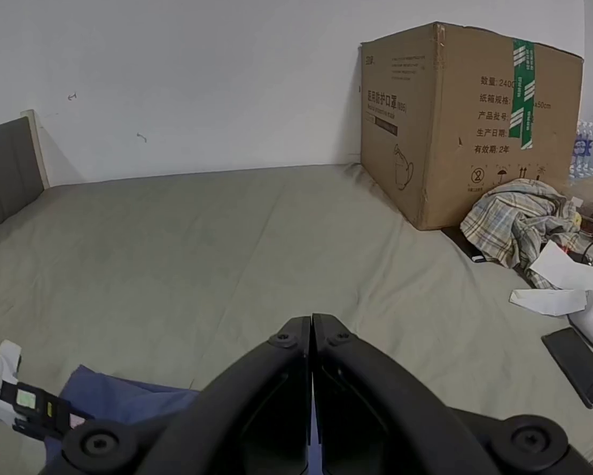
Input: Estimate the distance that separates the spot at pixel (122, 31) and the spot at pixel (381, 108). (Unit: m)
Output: It comes to 1.072 metres.
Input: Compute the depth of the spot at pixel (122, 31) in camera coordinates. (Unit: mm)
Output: That's 898 millimetres.
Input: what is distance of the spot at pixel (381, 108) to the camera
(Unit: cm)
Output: That's 90.0 centimetres.
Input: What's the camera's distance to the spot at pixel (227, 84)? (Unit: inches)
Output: The spot at pixel (227, 84) sits about 41.4 inches away.
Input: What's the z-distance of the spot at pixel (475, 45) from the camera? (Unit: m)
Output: 0.491 metres.
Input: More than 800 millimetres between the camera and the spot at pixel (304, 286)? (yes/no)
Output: no
